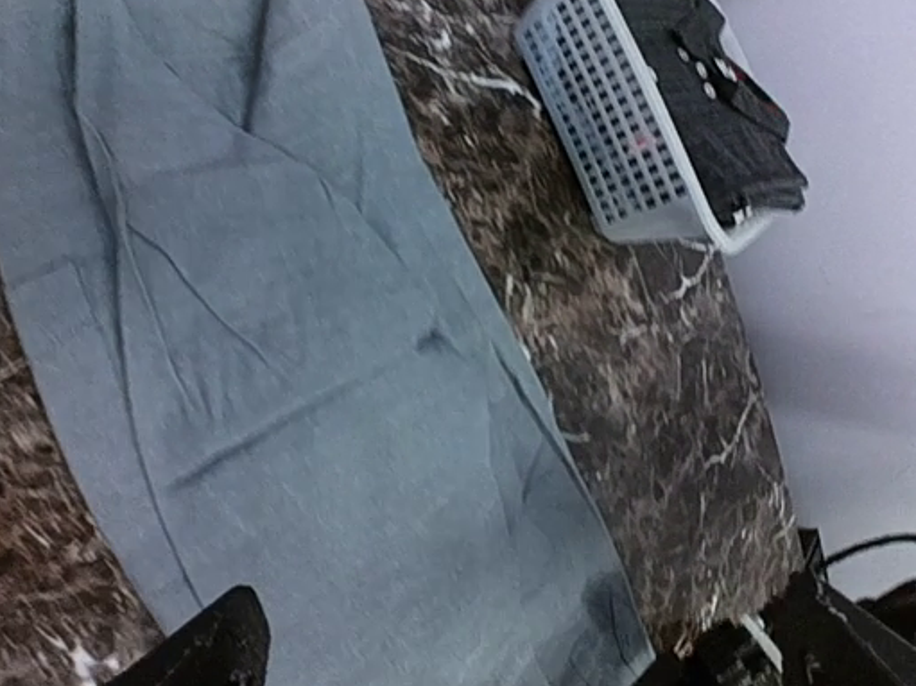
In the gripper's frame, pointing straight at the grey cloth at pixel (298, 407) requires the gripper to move down.
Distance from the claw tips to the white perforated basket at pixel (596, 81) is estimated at 38.9 cm.
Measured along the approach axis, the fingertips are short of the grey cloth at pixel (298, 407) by 13.9 cm.
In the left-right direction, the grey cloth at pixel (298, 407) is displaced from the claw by 9.1 cm to the left.
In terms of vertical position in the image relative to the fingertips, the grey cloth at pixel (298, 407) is further up.
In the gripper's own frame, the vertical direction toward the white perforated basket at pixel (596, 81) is up.
